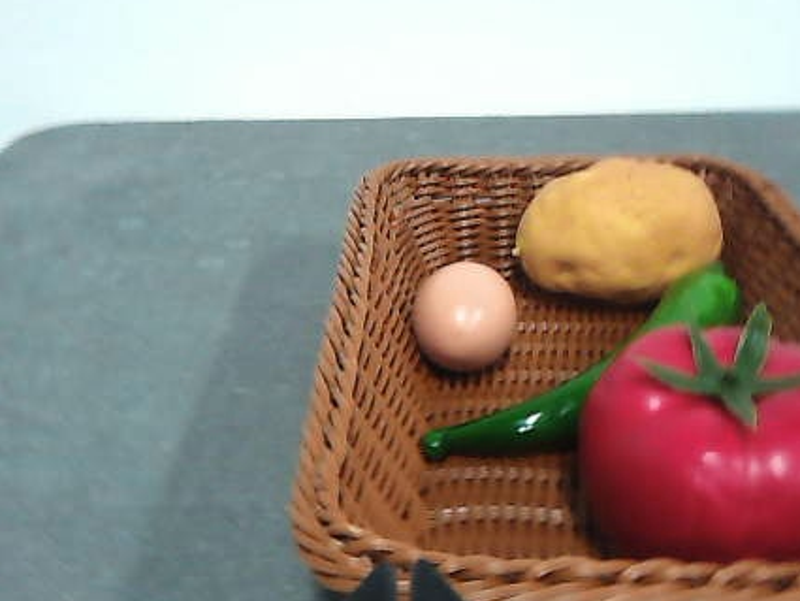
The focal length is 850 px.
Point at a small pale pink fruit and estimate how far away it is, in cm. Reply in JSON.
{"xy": [464, 313], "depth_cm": 33.9}
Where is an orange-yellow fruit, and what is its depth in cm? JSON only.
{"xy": [620, 223], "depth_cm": 37.0}
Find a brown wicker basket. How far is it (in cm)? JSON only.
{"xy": [352, 400], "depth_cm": 26.3}
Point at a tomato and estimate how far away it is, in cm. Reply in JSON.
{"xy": [735, 449], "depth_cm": 22.2}
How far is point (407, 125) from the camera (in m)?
0.697
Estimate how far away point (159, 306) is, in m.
0.439
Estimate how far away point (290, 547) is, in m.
0.293
